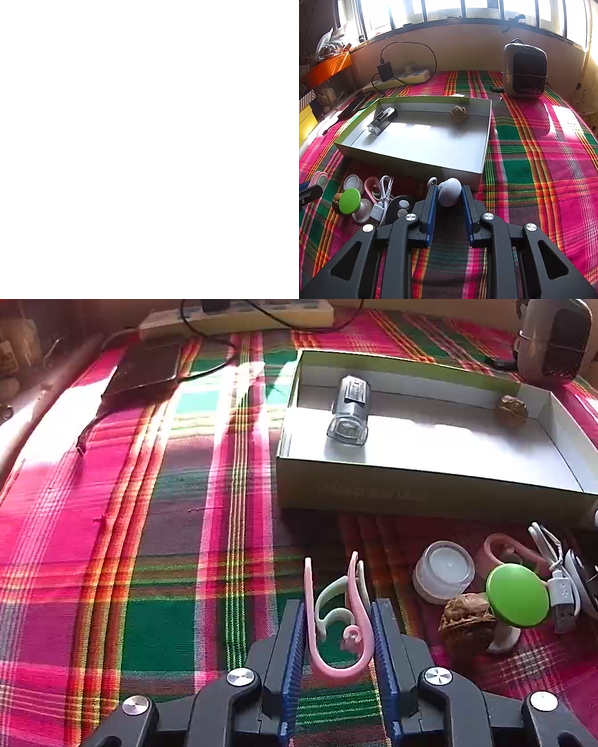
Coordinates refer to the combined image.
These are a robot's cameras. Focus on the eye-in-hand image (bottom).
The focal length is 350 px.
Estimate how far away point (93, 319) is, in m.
0.399
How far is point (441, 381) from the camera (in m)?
0.281
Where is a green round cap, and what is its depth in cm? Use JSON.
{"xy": [518, 596], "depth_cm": 13.7}
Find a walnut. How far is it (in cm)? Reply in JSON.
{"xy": [467, 629], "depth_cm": 12.8}
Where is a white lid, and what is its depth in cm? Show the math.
Position in the image: (444, 570)
Edges: (424, 601), (461, 547)
Span in pixels = √((461 - 424)² + (601 - 547)²) = 65 px
Real span ≈ 3.2 cm
Distance = focal length · real span / span in pixels = 350 · 3.2 / 65 = 17.2 cm
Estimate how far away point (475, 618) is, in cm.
12.9
